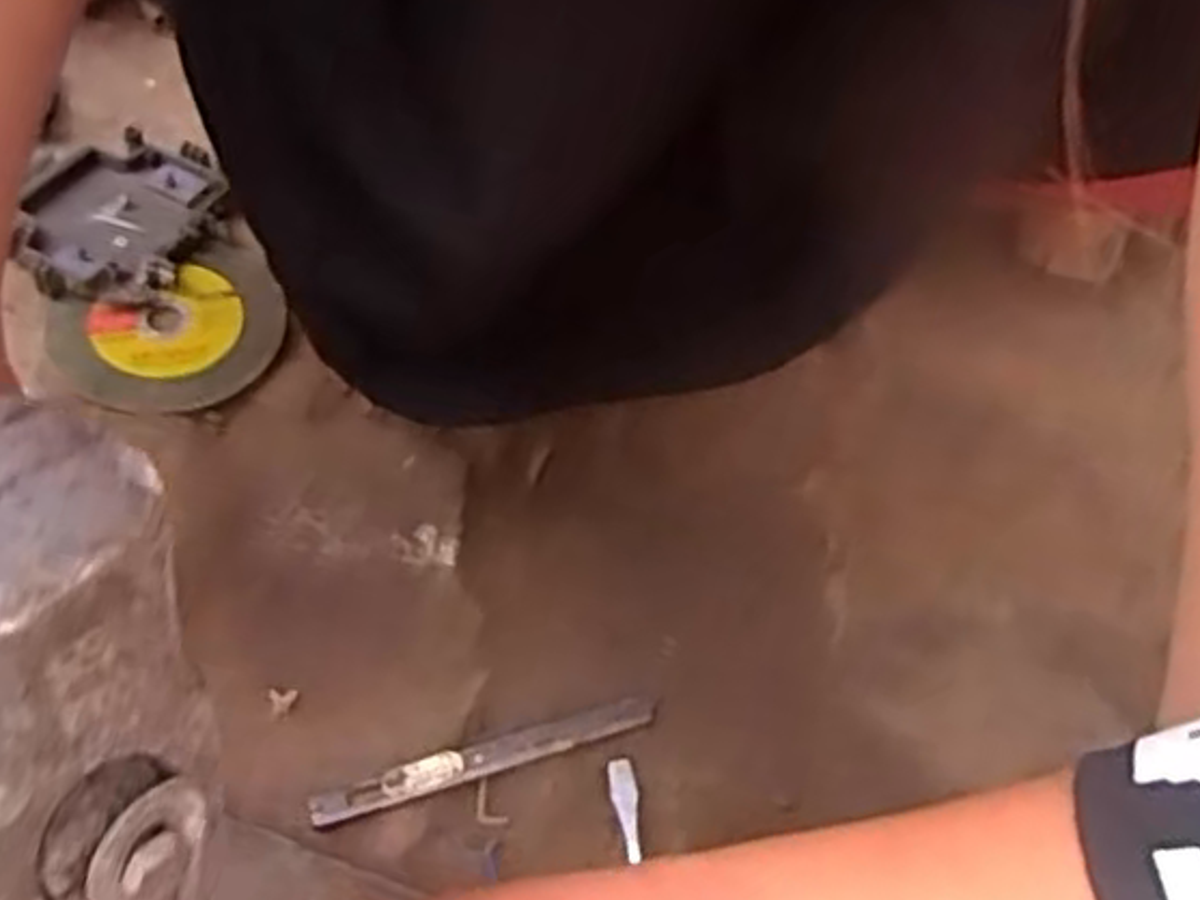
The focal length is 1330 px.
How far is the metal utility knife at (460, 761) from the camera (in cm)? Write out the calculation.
Edge pixels: (306, 816), (653, 706)
Real span across the line of sight ≈ 12.6 cm
Span in the image = √((653 - 306)² + (816 - 706)²) = 364 px
Depth = focal length · real span / span in the image = 1330 · 12.6 / 364 = 46.0 cm
